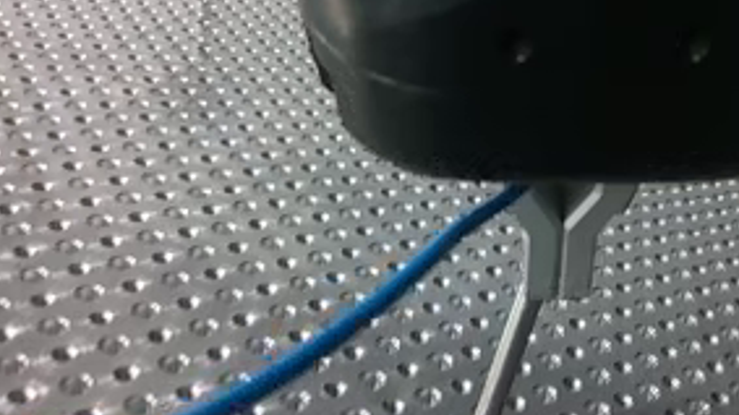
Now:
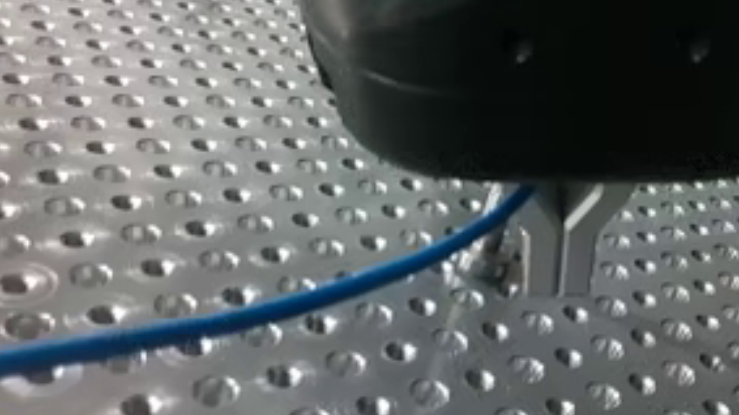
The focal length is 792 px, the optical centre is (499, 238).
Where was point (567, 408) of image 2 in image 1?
out of view
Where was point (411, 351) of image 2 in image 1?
out of view
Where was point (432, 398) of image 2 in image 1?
out of view
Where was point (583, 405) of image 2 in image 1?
out of view
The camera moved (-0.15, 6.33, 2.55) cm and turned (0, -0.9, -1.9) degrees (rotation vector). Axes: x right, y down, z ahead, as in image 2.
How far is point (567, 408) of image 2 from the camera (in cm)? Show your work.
Match in image 1: out of view, so can't triangulate
Depth by eye ≈ 18.7 cm
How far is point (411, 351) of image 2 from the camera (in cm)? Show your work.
Match in image 1: out of view, so can't triangulate
Depth by eye ≈ 18.8 cm
